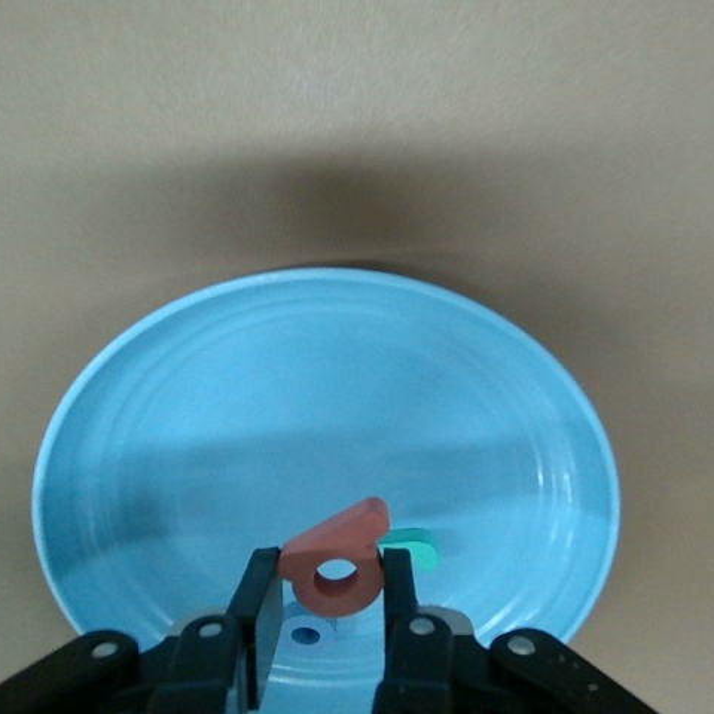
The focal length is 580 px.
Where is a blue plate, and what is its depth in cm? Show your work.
Location: (280, 397)
Opposite edges: (40, 460), (611, 453)
Size in the image = √((611 - 40)² + (460 - 453)²) = 571 px
Real size ≈ 18.0 cm
Distance = focal length · real size / size in the image = 580 · 18.0 / 571 = 18.3 cm
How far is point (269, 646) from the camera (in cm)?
14.5
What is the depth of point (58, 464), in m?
0.183
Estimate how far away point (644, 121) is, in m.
0.173
